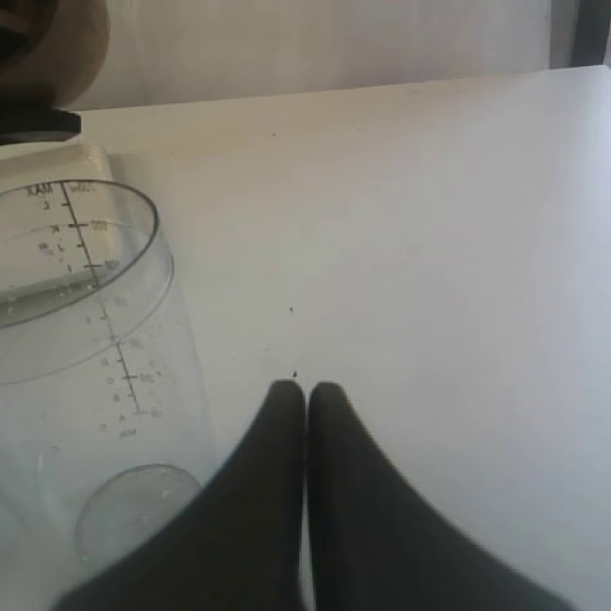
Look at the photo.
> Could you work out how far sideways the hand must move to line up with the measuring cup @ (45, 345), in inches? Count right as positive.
-3
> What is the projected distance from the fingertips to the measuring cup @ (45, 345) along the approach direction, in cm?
8
